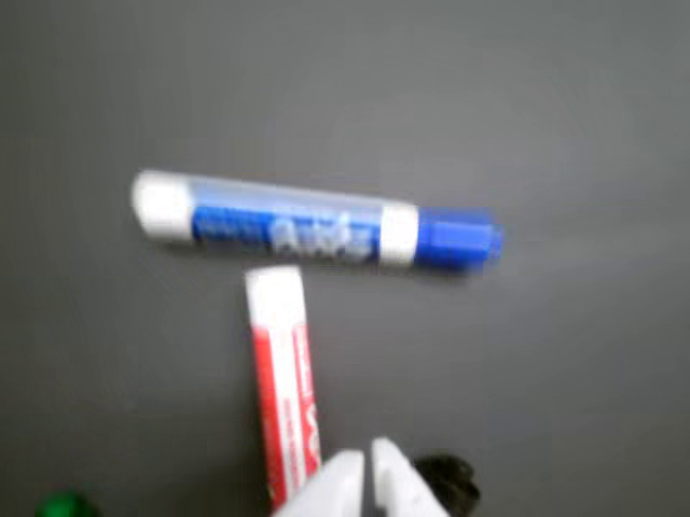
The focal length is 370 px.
Q1. Can u tell how long the blue-capped marker at column 178, row 207 is
Answer in millimetres. Format: JSON
A1. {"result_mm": 129}

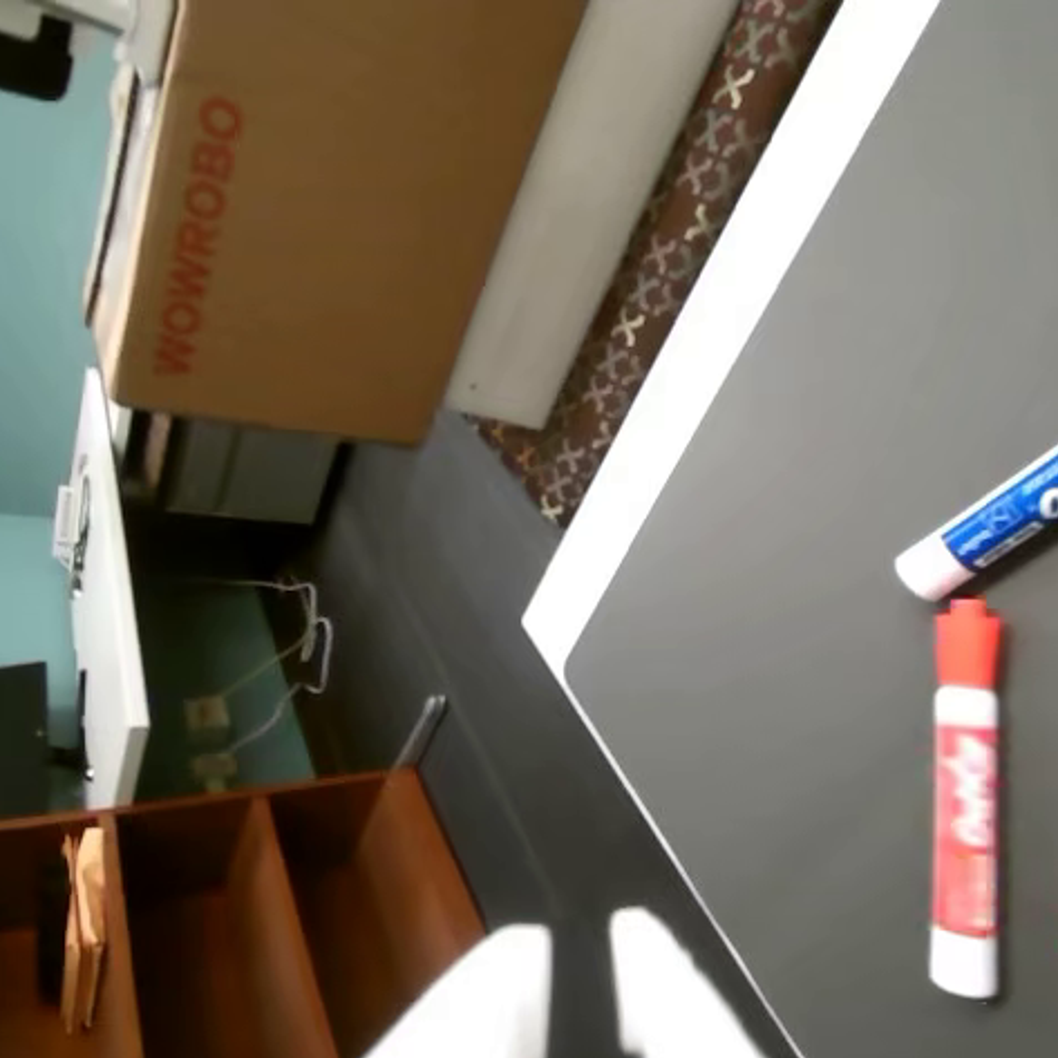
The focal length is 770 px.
Q2. Can u tell how long the red marker is
Answer in millimetres. Format: JSON
A2. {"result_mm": 127}

